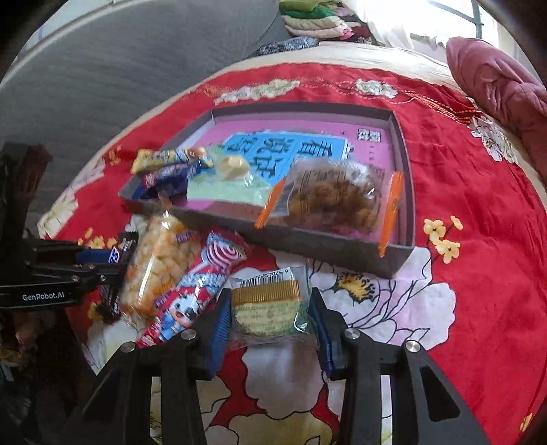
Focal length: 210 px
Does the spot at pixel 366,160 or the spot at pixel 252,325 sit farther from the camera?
the spot at pixel 366,160

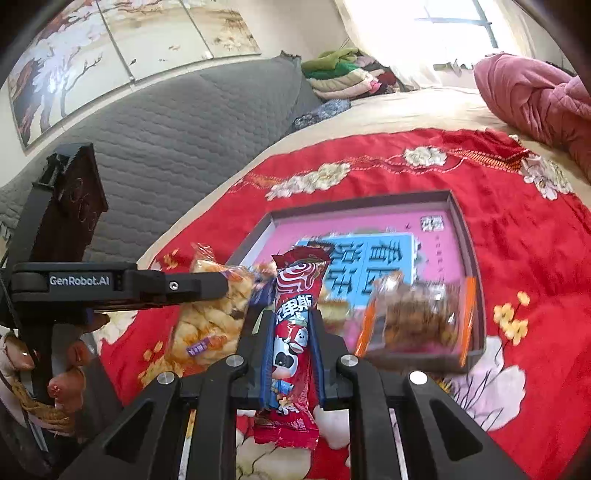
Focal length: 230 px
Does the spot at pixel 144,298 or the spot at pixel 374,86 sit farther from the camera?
the spot at pixel 374,86

